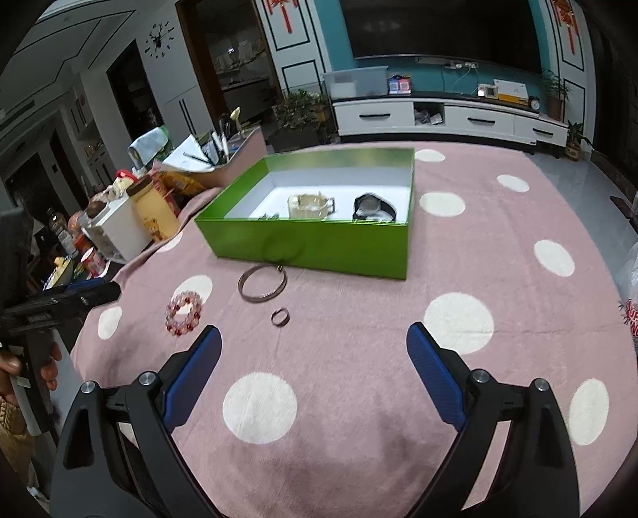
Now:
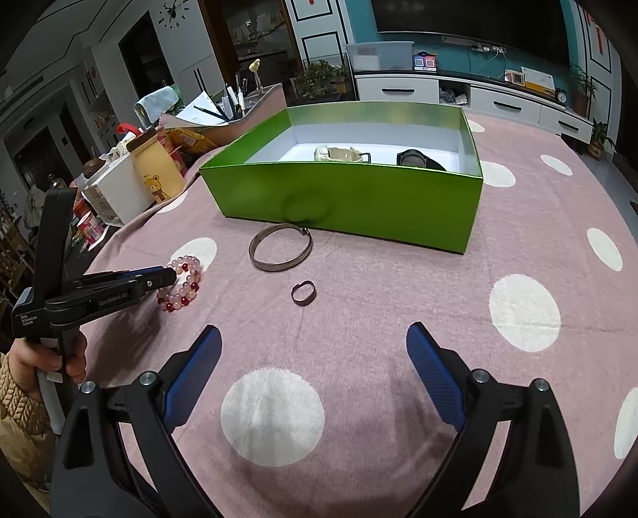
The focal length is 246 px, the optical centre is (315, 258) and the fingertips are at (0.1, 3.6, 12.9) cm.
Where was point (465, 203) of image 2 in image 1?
[400, 244]
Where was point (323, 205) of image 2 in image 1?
[295, 248]
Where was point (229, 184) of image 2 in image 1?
[218, 230]
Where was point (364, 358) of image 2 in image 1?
[324, 362]
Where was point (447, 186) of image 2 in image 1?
[385, 233]
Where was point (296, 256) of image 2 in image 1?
[274, 290]
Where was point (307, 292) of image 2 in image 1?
[282, 316]
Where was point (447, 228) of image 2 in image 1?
[388, 262]
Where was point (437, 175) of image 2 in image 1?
[377, 226]
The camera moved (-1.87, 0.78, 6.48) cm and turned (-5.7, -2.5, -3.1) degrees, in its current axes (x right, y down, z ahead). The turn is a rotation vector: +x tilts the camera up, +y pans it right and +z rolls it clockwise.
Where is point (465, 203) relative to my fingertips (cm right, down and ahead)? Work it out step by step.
In image 1: (400, 244)
Lens distortion: too large to triangulate
Depth by eye ≈ 14.6 cm
Right of the camera ≈ 10.5 cm
Down from the camera ≈ -3.9 cm
Offset = (right, down, depth) − fingertips = (10.5, -3.9, 14.6) − (0.1, 3.6, 12.9) = (10.4, -7.5, 1.7) cm
Between the fingers? no
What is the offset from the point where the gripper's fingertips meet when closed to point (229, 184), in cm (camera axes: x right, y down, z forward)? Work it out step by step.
In image 1: (218, 230)
Lens distortion: too large to triangulate
Depth by eye ≈ 24.0 cm
Right of the camera ≈ -9.2 cm
Down from the camera ≈ -7.8 cm
Offset = (right, down, depth) − fingertips = (-9.2, -7.8, 24.0) − (0.1, 3.6, 12.9) = (-9.3, -11.4, 11.1) cm
Between the fingers? no
